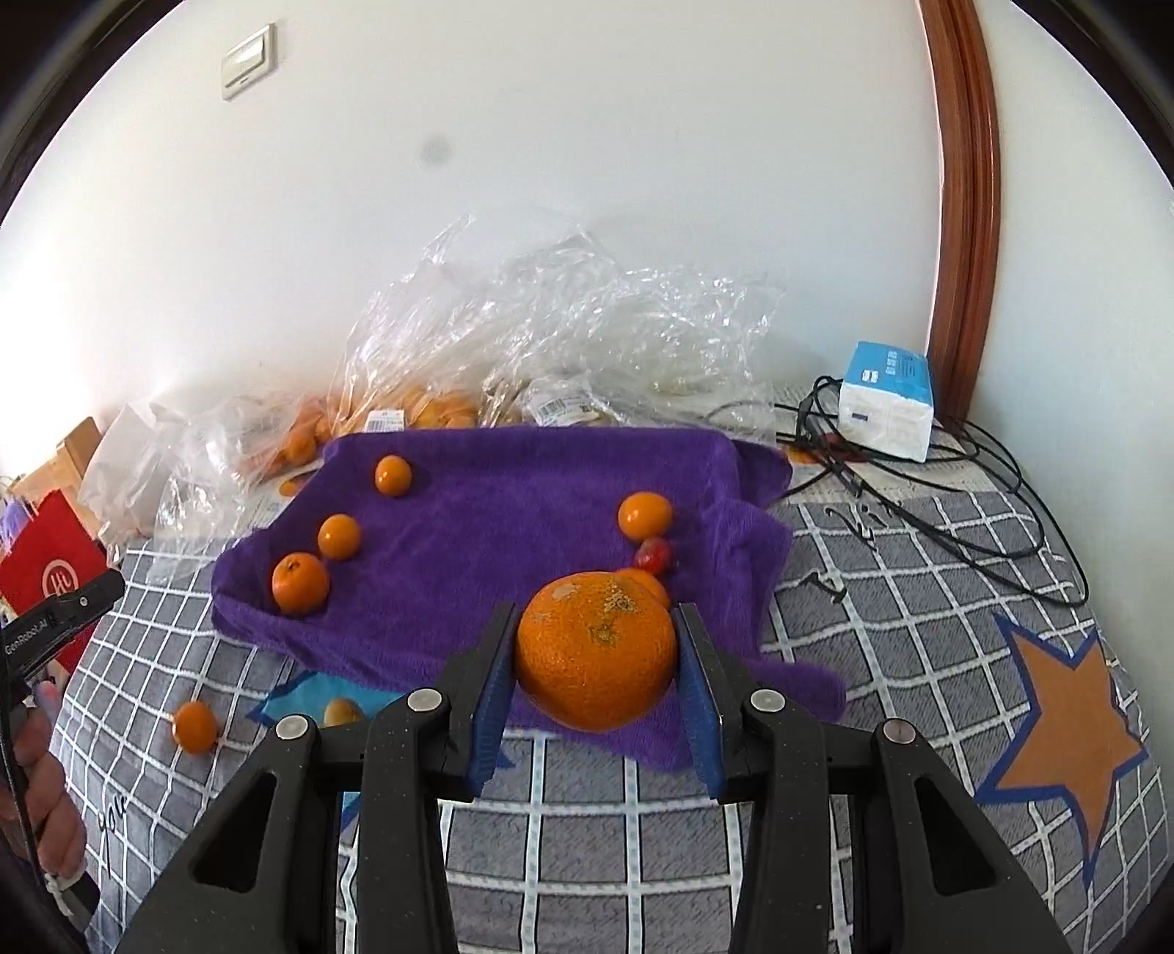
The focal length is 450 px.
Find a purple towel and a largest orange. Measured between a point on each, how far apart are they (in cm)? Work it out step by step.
Purple towel: at (503, 511), depth ~ 32.1 cm
Largest orange: at (596, 643), depth ~ 9.6 cm
Gap across the image ~ 7.0 cm
Depth gap = 32.1 - 9.6 = 22.5 cm
Distance = sqrt(gap across the image**2 + depth gap**2) = sqrt(7.0**2 + 22.5**2) = 23.6 cm
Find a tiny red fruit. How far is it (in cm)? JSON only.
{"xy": [654, 558], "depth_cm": 25.1}
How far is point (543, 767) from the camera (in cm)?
18.3
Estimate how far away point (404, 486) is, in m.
0.34
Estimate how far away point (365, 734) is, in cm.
6.9
